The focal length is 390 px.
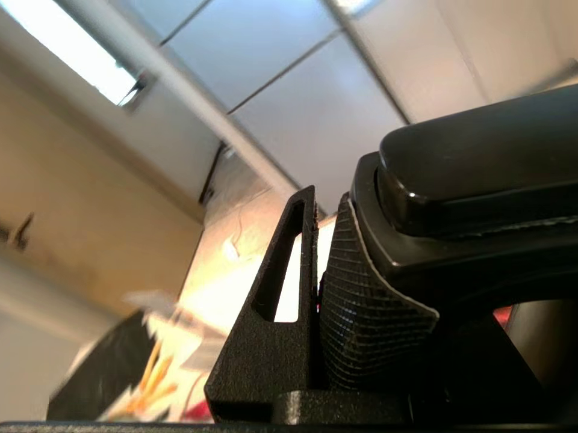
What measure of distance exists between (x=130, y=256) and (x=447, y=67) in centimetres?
216.1

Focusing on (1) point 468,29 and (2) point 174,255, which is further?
(2) point 174,255

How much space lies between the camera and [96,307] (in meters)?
2.291

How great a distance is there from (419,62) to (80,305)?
84.06 inches

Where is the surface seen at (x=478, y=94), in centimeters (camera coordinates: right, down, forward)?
(85.7, -55.4, 170.0)

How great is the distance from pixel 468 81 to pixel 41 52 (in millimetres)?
2794

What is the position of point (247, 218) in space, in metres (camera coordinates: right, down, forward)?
(-0.291, 0.018, 2.823)

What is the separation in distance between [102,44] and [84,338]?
8.605 feet

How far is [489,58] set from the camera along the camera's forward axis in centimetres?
157.5

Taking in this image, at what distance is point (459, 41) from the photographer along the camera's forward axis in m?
1.539

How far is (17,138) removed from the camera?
2.356 metres

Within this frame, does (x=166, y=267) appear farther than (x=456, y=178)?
Yes

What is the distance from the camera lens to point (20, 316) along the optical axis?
1.895 meters

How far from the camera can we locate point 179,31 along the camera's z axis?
1.518 meters

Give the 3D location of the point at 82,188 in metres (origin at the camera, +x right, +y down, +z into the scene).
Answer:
(-1.295, -0.174, 2.553)

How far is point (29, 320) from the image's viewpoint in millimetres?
1918

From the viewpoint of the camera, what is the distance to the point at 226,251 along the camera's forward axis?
2.733 m

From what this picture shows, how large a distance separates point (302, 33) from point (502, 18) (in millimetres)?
784

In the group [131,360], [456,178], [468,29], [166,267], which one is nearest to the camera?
[456,178]

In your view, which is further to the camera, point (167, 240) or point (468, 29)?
point (167, 240)

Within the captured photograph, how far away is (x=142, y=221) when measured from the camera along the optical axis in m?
2.811

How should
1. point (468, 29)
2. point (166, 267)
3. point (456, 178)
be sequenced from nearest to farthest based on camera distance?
point (456, 178), point (468, 29), point (166, 267)

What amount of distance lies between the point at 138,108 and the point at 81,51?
0.580 meters
